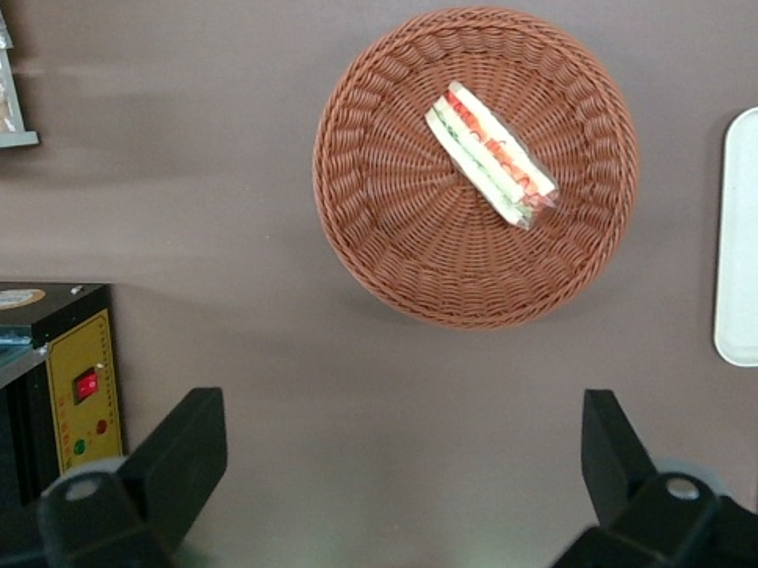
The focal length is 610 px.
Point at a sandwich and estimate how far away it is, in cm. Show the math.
Pixel: (490, 157)
Opposite edges: (465, 176), (513, 135)
Size in the image = √((513 - 465)² + (176 - 135)²) = 63 px
True size ≈ 5.2 cm
Depth = focal length × true size / size in the image = 610 × 5.2 / 63 = 50.3 cm
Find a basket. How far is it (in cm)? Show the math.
Pixel: (371, 227)
Opposite edges: (314, 168), (638, 168)
Size in the image = 638 - 314 = 324 px
True size ≈ 29.0 cm
Depth = focal length × true size / size in the image = 610 × 29.0 / 324 = 54.6 cm
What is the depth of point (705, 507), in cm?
9.9
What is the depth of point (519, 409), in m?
0.648
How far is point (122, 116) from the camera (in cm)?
60.2
